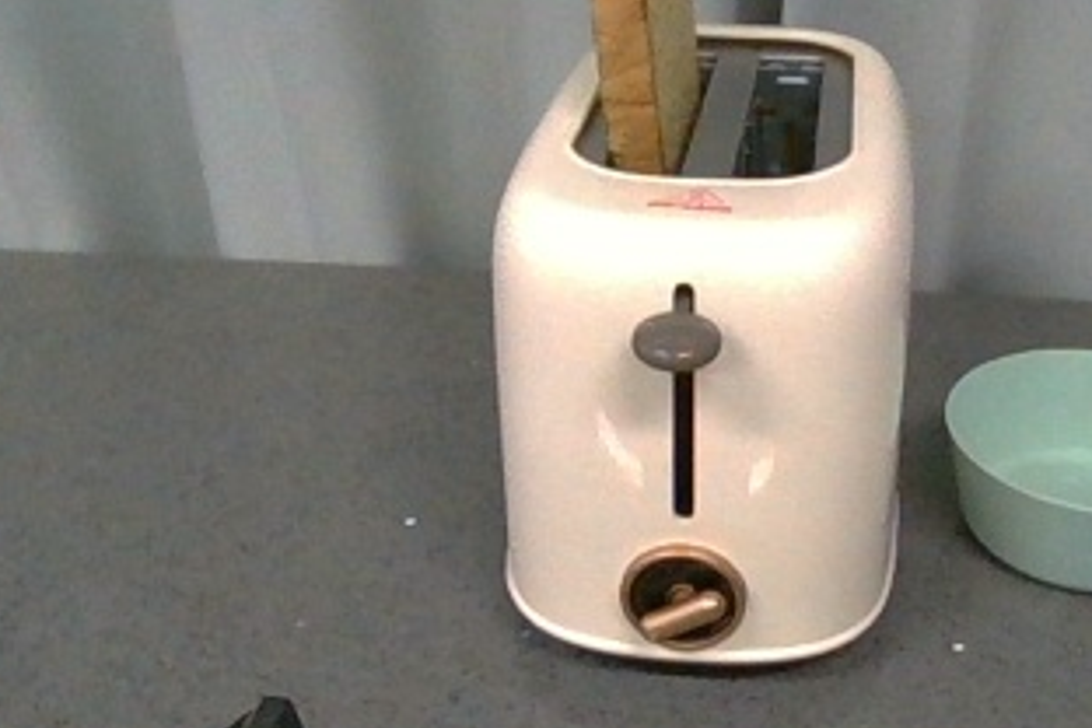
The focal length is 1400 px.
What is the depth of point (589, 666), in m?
0.479
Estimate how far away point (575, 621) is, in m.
0.456
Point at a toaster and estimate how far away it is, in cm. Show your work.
Position in the image: (705, 323)
Opposite edges: (498, 346), (904, 346)
Apparent size = 904 - 498 = 406 px
Real size ~ 12.2 cm
Depth = focal length * real size / apparent size = 1400 * 12.2 / 406 = 42.1 cm
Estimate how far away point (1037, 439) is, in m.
0.589
